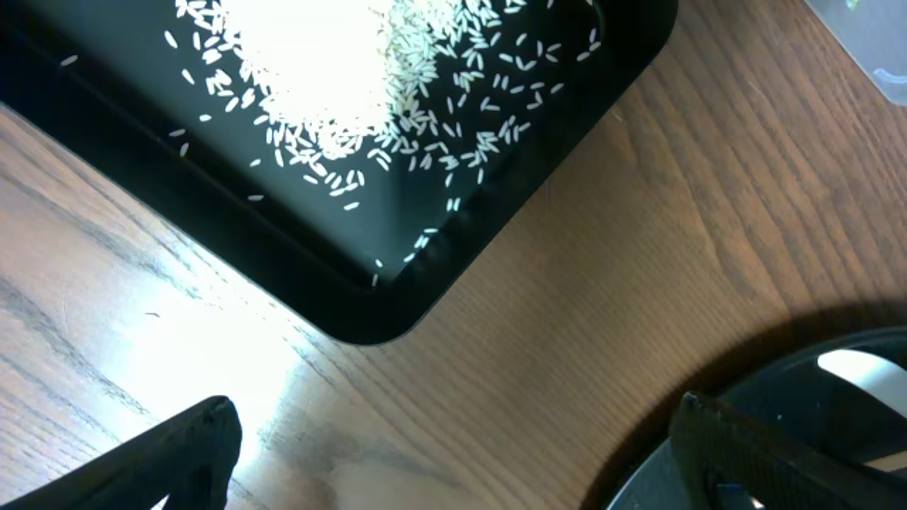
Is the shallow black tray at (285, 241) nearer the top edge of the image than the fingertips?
yes
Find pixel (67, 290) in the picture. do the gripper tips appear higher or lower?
lower
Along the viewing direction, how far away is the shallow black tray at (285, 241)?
~200 mm
